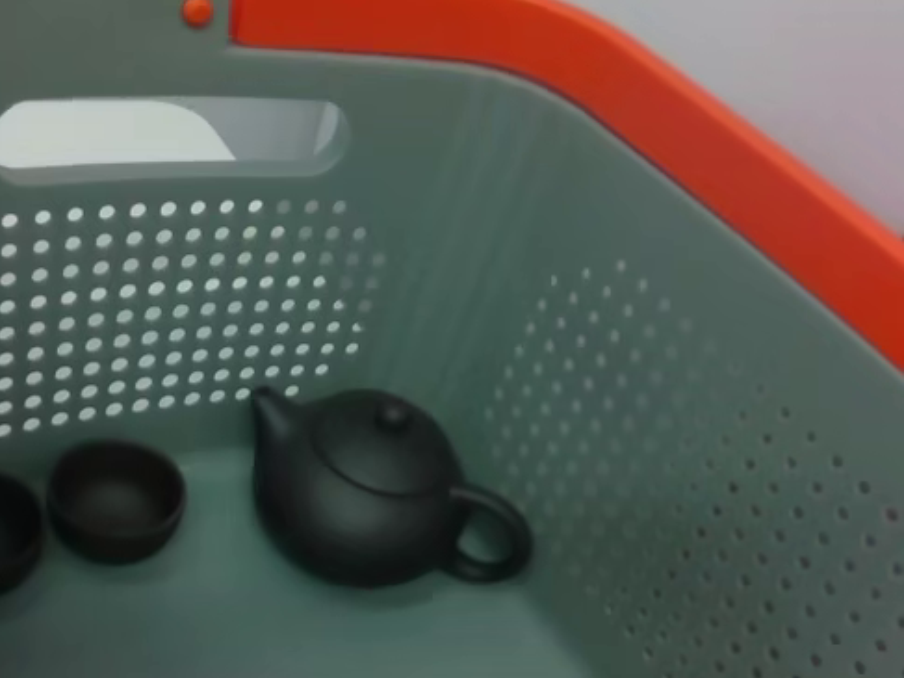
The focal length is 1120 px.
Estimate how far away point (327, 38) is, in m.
0.338
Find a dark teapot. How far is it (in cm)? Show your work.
Pixel: (366, 502)
Edge pixels: (392, 396), (392, 584)
Size in the image = 584 - 396 = 188 px
Actual size ≈ 6.8 cm
Distance from the camera = focal length · actual size / size in the image = 1120 · 6.8 / 188 = 40.5 cm
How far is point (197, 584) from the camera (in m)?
0.398
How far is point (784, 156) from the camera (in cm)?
31.0
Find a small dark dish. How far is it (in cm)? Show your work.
Pixel: (117, 493)
Edge pixels: (49, 501), (184, 501)
Size in the image = 184 - 49 = 135 px
Actual size ≈ 4.6 cm
Distance from the camera = focal length · actual size / size in the image = 1120 · 4.6 / 135 = 38.2 cm
